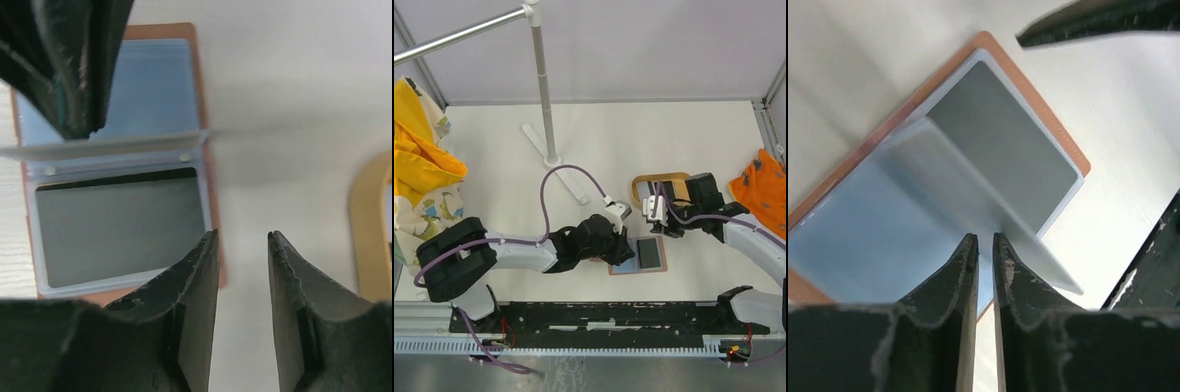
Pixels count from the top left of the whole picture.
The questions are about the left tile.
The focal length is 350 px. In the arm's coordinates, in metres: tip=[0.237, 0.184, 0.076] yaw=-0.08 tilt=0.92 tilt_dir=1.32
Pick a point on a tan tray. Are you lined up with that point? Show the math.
Tan tray: pixel (361, 220)
Going straight down, the gripper lands at: (218, 226)
Offset right in the picture ≈ 0.086 m
Offset up in the picture ≈ 0.003 m
Picture right, in the arm's axes = (cos(yaw), sin(yaw)) = (cos(-0.08), sin(-0.08)) = (0.997, -0.080)
Picture up, in the arm's axes = (-sin(yaw), cos(yaw)) = (0.080, 0.997)
Move = offset right · picture right + offset up · picture up = 0.086 · (0.997, -0.080) + 0.003 · (0.080, 0.997) = (0.086, -0.004) m
Goal = tip + move = (0.237, 0.184) + (0.086, -0.004) = (0.323, 0.180) m
Length of the move = √(0.086² + (-0.004)²) = 0.086 m
Lined up (within 0.02 m)? 0.086 ≥ 0.02, so no
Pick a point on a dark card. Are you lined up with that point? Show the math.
Dark card: pixel (114, 225)
Going straight down, the gripper lands at: (218, 226)
Offset right in the picture ≈ -0.058 m
Offset up in the picture ≈ 0.002 m
Picture right, in the arm's axes = (cos(yaw), sin(yaw)) = (cos(-0.08), sin(-0.08)) = (0.997, -0.080)
Picture up, in the arm's axes = (-sin(yaw), cos(yaw)) = (0.080, 0.997)
Move = offset right · picture right + offset up · picture up = -0.058 · (0.997, -0.080) + 0.002 · (0.080, 0.997) = (-0.058, 0.007) m
Goal = tip + move = (0.237, 0.184) + (-0.058, 0.007) = (0.179, 0.191) m
Length of the move = √((-0.058)² + 0.007²) = 0.058 m
Lined up (within 0.02 m)? 0.058 ≥ 0.02, so no
